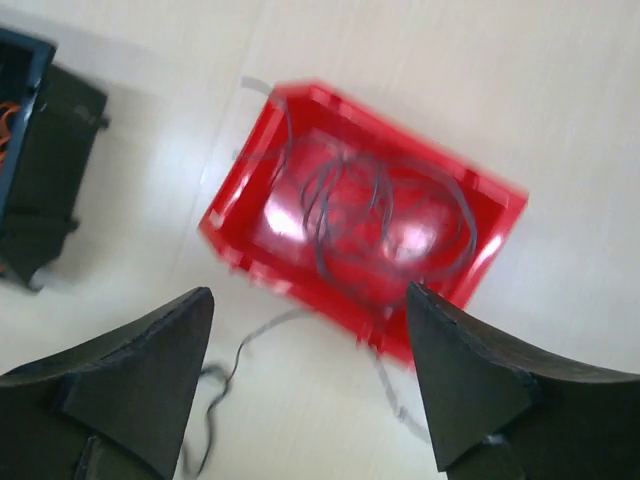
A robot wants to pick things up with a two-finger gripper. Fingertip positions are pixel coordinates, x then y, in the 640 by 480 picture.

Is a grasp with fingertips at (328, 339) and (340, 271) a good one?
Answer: Yes

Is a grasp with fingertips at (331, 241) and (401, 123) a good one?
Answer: Yes

